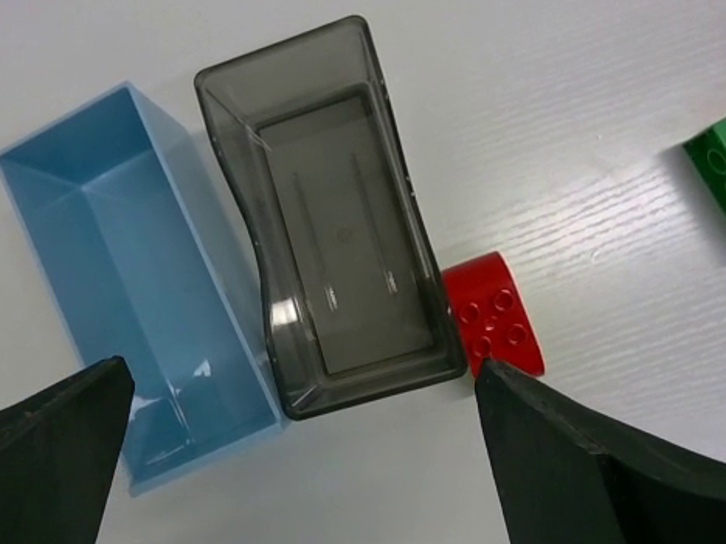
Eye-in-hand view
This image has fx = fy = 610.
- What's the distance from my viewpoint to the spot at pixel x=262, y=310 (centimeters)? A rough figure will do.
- about 27cm
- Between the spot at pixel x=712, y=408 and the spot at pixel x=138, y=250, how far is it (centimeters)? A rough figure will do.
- about 30cm
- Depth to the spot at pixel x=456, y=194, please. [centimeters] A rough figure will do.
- about 32cm
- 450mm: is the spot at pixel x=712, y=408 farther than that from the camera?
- no
